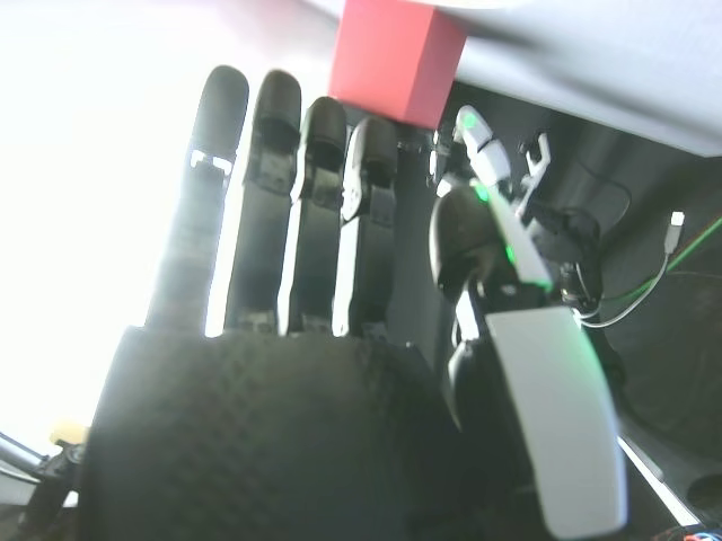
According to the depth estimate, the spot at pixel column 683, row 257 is eighty-one centimetres from the camera.
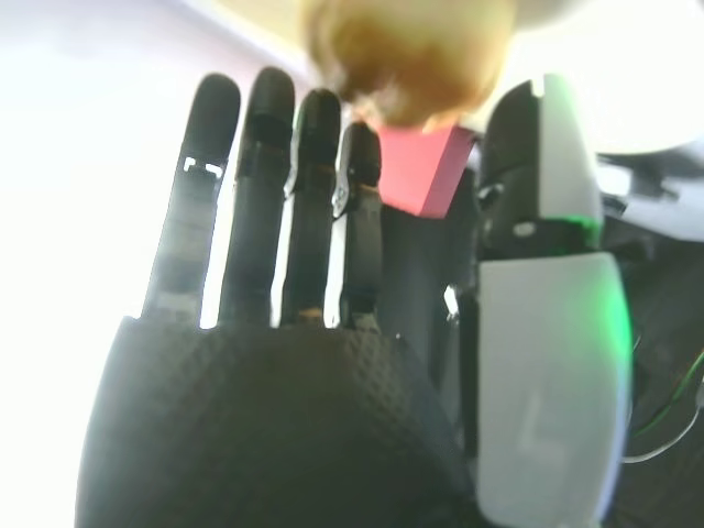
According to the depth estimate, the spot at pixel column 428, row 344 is one hundred nine centimetres from the camera.
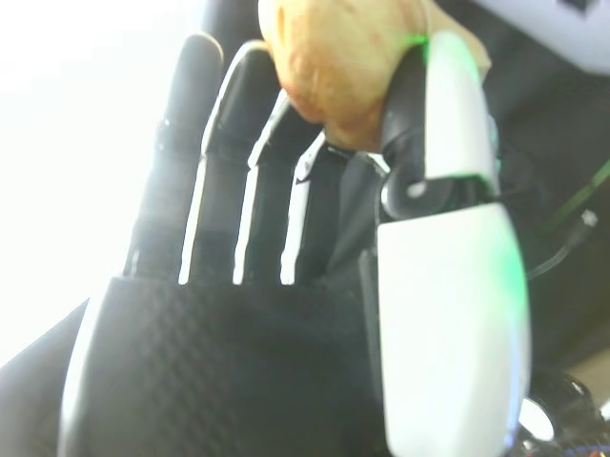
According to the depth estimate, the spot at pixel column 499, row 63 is sixty-nine centimetres from the camera.
